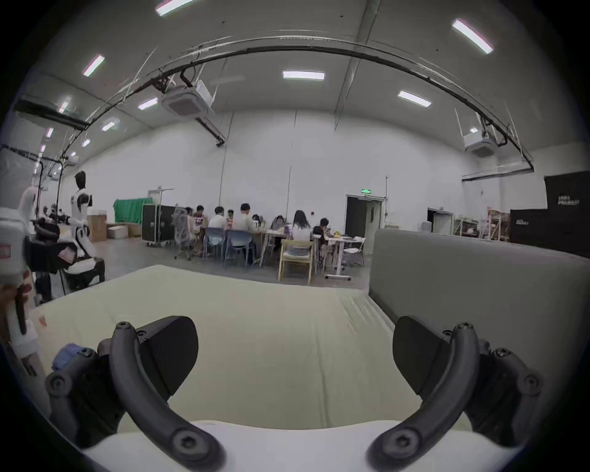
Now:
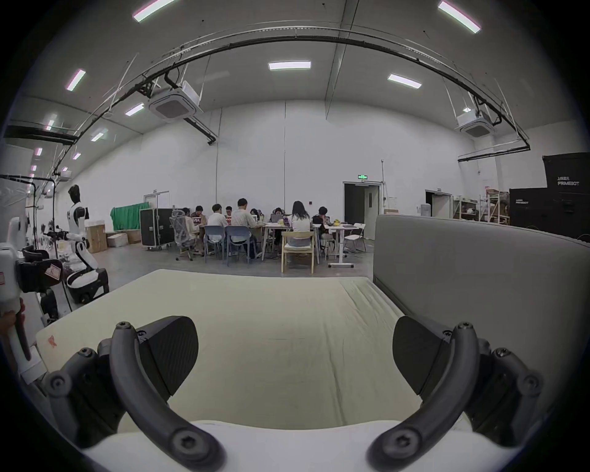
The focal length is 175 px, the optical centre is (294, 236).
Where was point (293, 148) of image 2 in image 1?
[300, 158]
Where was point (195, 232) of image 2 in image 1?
[195, 232]
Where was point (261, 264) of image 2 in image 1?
[258, 270]
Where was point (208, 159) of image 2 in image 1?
[215, 161]
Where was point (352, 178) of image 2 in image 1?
[356, 192]
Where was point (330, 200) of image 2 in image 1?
[332, 212]
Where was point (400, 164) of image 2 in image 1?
[404, 181]
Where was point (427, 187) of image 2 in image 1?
[429, 205]
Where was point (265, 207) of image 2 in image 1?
[267, 214]
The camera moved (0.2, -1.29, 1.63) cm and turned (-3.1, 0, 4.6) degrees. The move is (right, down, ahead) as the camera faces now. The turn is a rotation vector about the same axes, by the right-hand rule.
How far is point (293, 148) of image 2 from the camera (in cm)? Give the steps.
Same point in image 1: (300, 158)
Lens distortion: too large to triangulate
Depth ≈ 572.8 cm
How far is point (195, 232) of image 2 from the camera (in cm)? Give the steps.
Same point in image 1: (195, 232)
Lens distortion: too large to triangulate
Depth ≈ 373.6 cm
